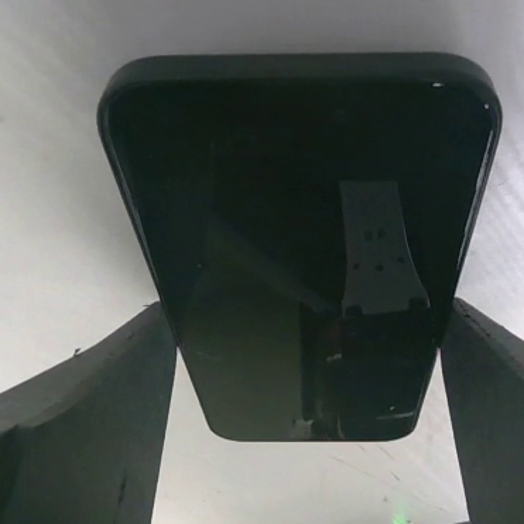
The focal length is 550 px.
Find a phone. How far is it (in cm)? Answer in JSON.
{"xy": [301, 189], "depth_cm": 11.1}
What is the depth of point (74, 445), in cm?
8.3
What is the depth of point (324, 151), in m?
0.106
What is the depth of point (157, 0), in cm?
9.7
